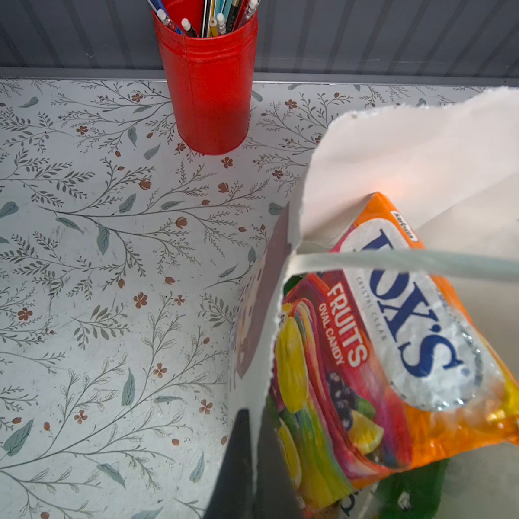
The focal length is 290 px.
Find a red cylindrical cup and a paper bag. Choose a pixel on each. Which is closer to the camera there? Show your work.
Red cylindrical cup: at (209, 65), depth ≈ 30.1 cm
Paper bag: at (514, 182), depth ≈ 15.0 cm
Comparison: 15.0 < 30.1
Closer to the camera: paper bag
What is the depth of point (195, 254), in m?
0.369
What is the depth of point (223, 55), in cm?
29.6
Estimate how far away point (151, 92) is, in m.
0.450
